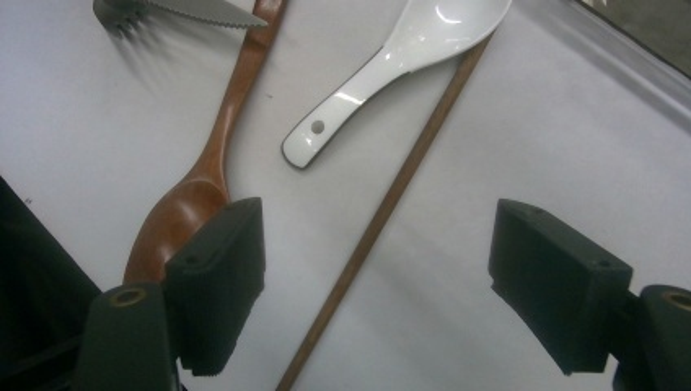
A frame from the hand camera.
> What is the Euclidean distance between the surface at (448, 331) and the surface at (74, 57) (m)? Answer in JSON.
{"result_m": 0.225}
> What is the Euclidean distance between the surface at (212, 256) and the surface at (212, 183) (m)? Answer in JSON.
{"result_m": 0.089}
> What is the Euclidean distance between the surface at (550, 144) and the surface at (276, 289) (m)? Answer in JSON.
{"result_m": 0.144}
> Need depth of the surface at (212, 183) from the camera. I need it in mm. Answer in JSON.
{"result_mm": 152}
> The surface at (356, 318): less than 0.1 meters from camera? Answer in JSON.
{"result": false}
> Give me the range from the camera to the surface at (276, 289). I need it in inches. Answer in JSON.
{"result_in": 6.1}
